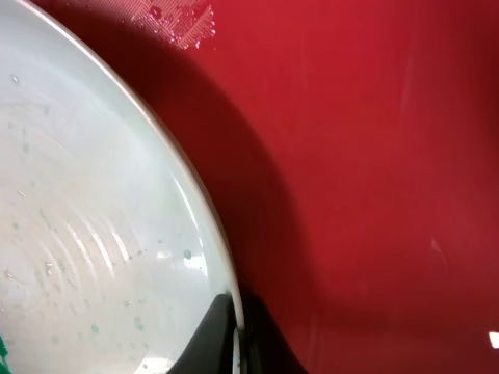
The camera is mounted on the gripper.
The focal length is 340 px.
Straight-line distance, gripper fingertips to the plate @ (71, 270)? Give it in cm. Answer: 5.7
